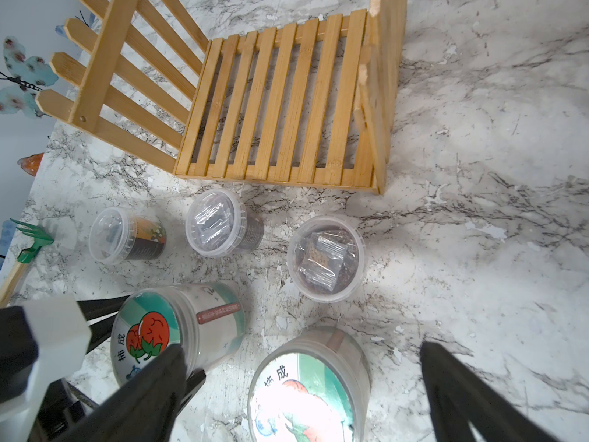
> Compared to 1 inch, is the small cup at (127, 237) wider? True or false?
True.
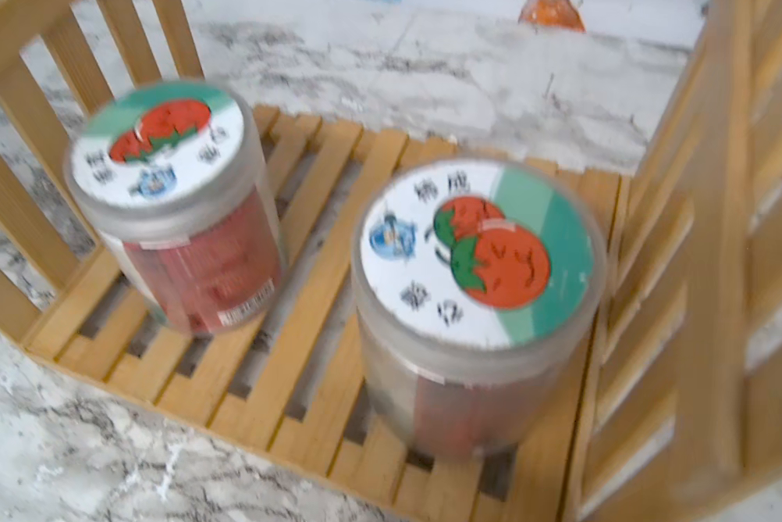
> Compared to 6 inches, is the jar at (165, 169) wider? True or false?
False.
